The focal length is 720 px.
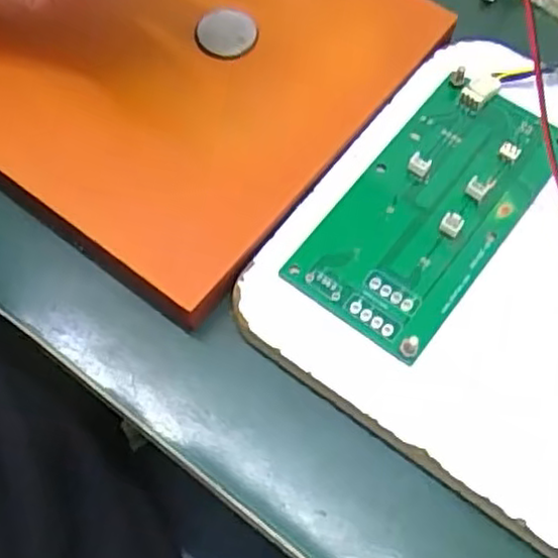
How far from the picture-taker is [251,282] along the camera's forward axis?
294 mm

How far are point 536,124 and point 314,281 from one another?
0.416 feet

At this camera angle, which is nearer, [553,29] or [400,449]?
[400,449]

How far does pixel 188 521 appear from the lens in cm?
41.4

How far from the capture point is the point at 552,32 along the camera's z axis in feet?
1.251

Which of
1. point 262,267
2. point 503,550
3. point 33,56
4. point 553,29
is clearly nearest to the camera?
point 503,550

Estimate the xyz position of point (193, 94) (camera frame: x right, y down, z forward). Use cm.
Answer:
(-3.9, -8.4, 32.8)

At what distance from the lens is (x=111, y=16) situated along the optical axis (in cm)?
34.3

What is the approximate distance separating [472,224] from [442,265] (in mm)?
24

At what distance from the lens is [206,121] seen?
31.9 cm

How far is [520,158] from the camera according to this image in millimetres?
317

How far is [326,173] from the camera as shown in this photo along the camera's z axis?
315 millimetres

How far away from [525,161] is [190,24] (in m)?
0.168

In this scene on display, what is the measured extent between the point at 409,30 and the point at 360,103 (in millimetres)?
51

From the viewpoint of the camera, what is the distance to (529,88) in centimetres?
34.0

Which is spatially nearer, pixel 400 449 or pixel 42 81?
pixel 400 449

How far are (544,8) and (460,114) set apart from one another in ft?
0.343

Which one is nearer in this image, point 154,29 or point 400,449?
point 400,449

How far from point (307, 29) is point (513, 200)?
12.5cm

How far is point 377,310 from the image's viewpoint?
0.936 feet

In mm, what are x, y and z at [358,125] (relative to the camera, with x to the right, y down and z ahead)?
(35, -67, 315)

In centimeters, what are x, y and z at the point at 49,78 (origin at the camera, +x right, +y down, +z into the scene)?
(-10.5, -9.2, 32.7)

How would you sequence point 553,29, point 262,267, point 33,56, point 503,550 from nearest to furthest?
point 503,550 < point 262,267 < point 33,56 < point 553,29
